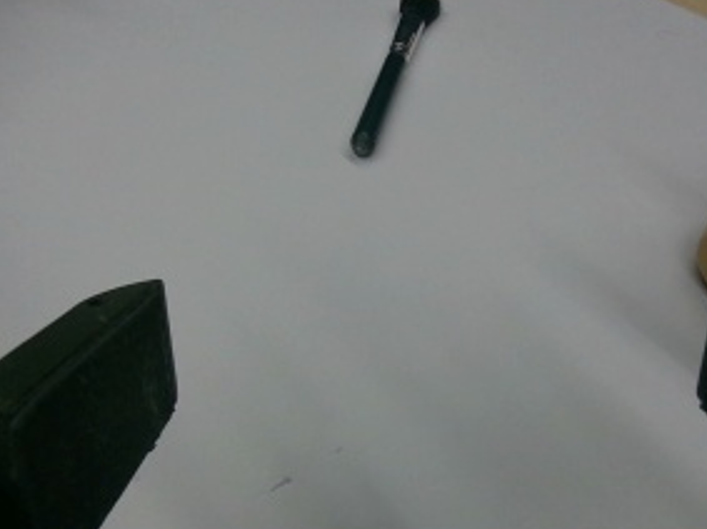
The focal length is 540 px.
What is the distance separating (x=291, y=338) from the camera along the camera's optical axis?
0.632 feet

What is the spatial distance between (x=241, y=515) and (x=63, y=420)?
4.19 inches

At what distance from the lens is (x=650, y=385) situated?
180 mm

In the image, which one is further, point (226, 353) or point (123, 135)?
point (123, 135)

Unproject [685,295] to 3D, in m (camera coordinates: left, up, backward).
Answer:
(-0.130, -0.012, -0.203)

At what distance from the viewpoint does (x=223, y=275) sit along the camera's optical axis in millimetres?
209

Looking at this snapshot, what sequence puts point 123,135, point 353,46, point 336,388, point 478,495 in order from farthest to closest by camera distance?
point 353,46 → point 123,135 → point 336,388 → point 478,495

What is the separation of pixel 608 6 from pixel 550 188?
19.4 centimetres

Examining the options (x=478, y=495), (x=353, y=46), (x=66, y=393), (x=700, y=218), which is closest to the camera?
(x=66, y=393)

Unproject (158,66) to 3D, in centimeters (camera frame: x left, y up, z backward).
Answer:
(10.3, 10.6, -29.6)

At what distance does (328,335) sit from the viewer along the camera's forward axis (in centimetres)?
19.3

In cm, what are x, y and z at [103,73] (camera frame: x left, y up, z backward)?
(13.0, 10.0, -29.0)

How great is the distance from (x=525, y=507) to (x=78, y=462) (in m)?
0.132

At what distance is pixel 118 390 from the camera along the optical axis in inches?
2.99

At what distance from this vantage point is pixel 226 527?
154 mm

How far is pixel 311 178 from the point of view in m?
0.243

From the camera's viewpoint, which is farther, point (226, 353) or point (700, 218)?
point (700, 218)

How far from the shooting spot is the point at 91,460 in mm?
69

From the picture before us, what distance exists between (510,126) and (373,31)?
0.364 feet

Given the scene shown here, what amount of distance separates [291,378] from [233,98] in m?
0.161

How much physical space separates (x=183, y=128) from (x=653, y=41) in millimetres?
283

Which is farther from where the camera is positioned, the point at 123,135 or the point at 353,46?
the point at 353,46

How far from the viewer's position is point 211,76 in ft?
0.956
